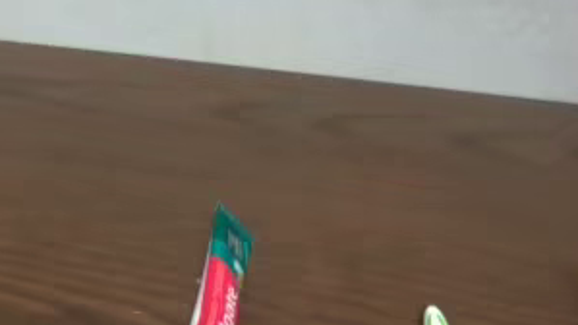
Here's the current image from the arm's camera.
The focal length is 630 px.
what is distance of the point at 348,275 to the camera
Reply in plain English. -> The distance between the lens and the point at 348,275 is 0.379 m.
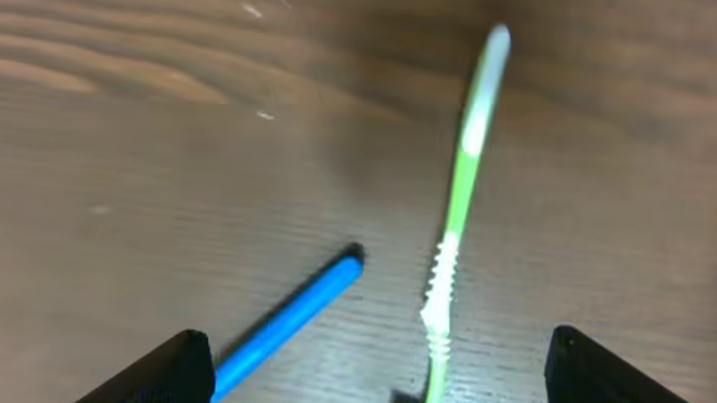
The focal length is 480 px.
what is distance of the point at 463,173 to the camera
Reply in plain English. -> The distance between the lens and the point at 463,173 is 0.191 m.
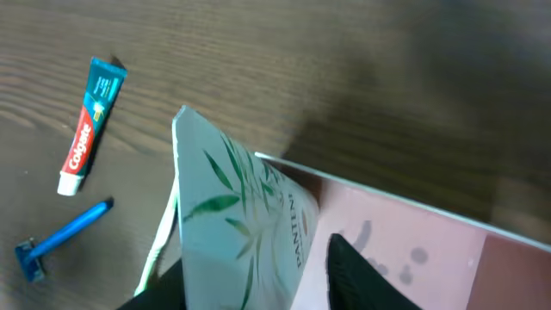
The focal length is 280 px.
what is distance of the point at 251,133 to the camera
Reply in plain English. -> The distance between the lens and the point at 251,133 is 0.275 m.
